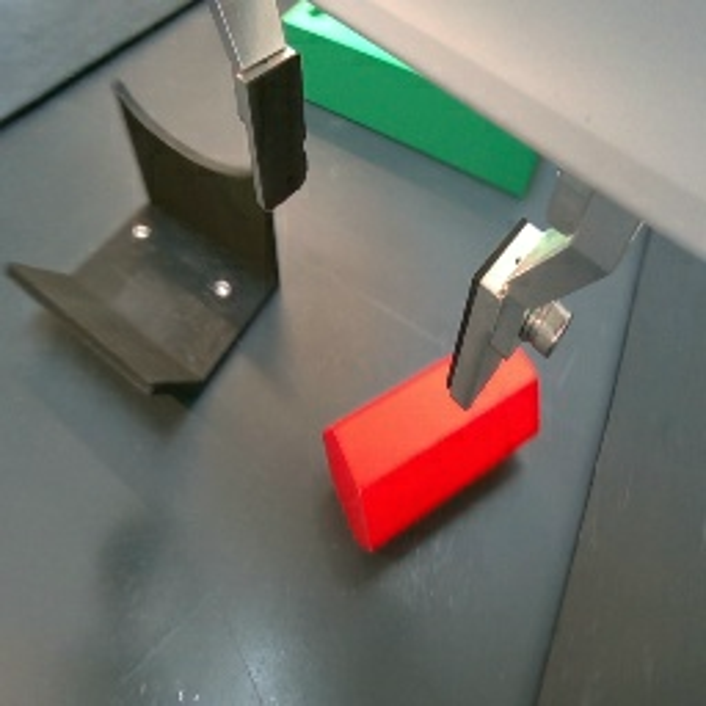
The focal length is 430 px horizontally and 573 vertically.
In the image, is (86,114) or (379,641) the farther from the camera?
(86,114)

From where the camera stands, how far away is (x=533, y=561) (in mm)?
213

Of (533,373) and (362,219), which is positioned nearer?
(533,373)

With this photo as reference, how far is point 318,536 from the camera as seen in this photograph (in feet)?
0.712

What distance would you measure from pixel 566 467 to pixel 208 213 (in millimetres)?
249

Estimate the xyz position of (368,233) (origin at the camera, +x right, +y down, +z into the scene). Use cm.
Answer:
(1.7, -6.7, 32.1)

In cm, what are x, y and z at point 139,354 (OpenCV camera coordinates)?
(-11.3, 0.1, 23.6)

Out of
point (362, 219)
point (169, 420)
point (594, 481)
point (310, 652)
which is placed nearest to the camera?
point (310, 652)

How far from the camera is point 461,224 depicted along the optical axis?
327 millimetres

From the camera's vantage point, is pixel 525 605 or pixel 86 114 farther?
pixel 86 114

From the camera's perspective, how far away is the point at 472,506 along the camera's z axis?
226 mm

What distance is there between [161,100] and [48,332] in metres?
0.210

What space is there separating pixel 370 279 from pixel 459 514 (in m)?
0.133

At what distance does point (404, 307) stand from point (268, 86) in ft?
0.532

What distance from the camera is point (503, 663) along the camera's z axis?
0.629ft

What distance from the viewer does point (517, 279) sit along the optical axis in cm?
10.4

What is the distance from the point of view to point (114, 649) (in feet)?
0.629

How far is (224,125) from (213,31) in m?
0.140

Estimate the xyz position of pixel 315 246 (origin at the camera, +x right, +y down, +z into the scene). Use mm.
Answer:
(-21, -58, 313)

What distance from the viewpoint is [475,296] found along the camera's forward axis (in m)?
0.116

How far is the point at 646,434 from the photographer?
8.66 inches

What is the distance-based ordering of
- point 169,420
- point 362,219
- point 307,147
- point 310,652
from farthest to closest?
point 307,147 → point 362,219 → point 169,420 → point 310,652

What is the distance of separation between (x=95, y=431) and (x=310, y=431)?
4.78 inches
